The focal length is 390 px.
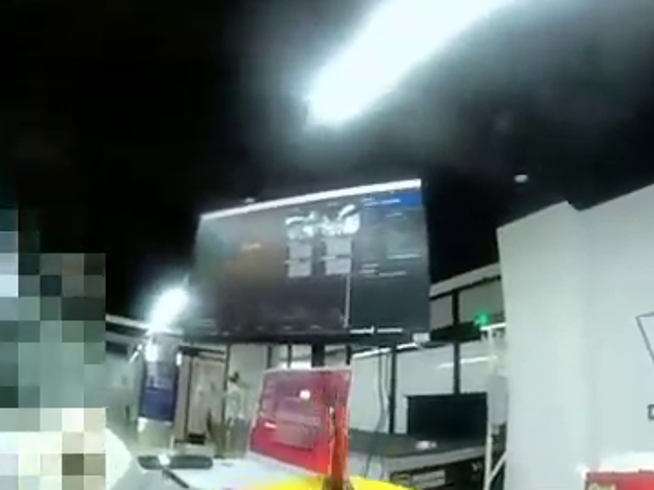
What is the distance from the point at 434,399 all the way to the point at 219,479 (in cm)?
315.6

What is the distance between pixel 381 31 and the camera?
4.766 ft

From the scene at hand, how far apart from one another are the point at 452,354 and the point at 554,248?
1.82 meters

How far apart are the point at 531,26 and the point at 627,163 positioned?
135.0 cm

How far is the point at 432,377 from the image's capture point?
405.4cm

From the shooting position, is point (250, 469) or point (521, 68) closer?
point (250, 469)

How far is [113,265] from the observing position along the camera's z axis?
167.41 inches

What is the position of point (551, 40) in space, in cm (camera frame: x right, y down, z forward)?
(115.6, -113.4, 159.2)

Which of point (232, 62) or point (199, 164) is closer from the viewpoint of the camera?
point (232, 62)

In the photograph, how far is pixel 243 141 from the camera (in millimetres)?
2546

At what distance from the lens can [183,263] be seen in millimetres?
4148

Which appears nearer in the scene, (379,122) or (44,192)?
(379,122)

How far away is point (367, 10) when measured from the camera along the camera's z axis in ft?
5.36

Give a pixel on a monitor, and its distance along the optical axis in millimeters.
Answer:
[314, 261], 847 millimeters

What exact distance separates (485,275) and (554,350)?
4.986ft

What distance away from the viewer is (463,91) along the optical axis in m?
2.04

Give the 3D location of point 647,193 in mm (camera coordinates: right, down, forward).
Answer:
(2407, -491, 2171)

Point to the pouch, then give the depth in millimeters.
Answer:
[306, 418], 761 millimeters

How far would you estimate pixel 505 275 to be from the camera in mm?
2923
